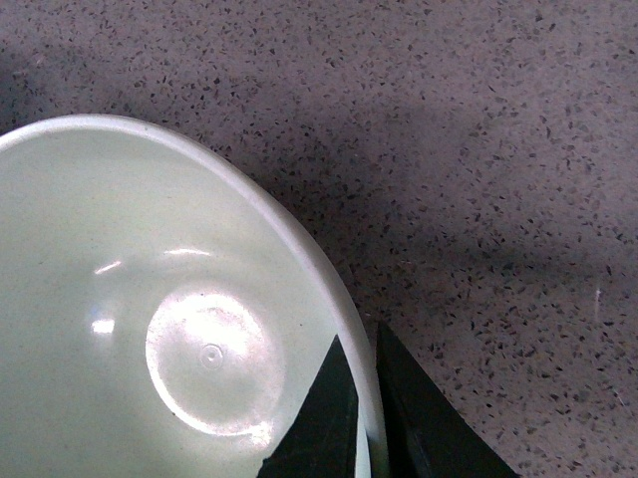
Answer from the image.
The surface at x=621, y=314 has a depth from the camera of 0.13 m.
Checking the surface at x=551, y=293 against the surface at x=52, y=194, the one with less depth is the surface at x=52, y=194.
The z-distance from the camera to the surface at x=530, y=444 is 0.13 m.
